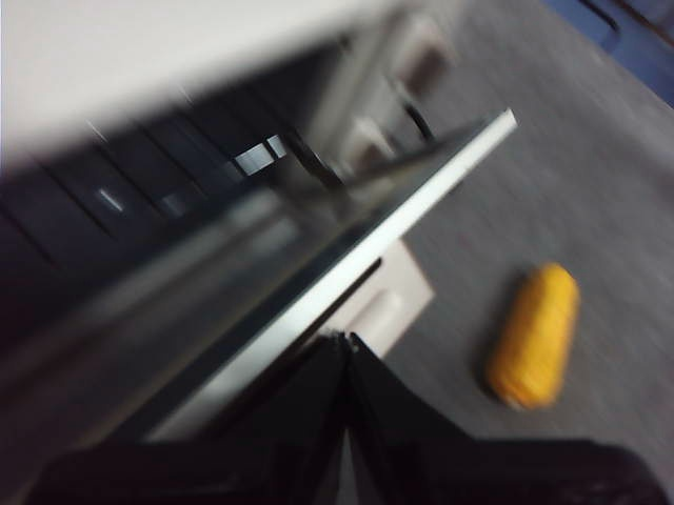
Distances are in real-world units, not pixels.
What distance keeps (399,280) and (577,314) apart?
304mm

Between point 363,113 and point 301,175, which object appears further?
point 301,175

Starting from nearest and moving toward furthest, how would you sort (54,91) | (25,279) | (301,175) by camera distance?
(54,91) < (25,279) < (301,175)

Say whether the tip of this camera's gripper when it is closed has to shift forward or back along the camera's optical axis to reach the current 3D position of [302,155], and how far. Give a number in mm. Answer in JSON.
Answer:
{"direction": "forward", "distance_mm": 161}

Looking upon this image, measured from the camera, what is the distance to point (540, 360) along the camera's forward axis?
32.7 cm

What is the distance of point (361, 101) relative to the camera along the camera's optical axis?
25.3 cm

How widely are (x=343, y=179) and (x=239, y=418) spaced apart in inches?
8.47

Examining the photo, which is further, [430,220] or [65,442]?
[430,220]

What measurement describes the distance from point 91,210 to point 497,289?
0.984 ft

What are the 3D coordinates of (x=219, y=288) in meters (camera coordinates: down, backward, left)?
(0.023, -0.306, 0.080)

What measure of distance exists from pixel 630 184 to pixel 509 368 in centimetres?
31.9

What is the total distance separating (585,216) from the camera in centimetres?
47.3

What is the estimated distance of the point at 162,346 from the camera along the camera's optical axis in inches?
10.99

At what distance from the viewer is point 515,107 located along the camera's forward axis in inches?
20.50

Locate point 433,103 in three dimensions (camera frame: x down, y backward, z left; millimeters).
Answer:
(-149, -478, -88)

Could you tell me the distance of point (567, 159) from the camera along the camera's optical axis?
1.665 ft

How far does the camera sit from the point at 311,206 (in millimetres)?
341

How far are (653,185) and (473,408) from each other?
375 millimetres

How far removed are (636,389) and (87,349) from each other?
40.4 centimetres

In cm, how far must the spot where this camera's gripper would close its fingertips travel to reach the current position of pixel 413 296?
5.6

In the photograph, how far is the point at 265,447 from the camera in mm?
57

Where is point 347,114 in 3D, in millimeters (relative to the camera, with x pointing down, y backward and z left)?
(-75, -257, -1)

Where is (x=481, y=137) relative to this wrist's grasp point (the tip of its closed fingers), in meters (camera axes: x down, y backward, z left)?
(-0.070, -0.045, -0.047)

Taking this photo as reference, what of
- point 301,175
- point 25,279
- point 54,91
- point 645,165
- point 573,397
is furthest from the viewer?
point 645,165

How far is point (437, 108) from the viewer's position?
0.477 meters

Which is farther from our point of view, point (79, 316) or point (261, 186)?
point (261, 186)

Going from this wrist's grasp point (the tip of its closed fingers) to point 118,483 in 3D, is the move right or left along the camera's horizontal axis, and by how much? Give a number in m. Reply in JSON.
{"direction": "left", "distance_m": 0.026}
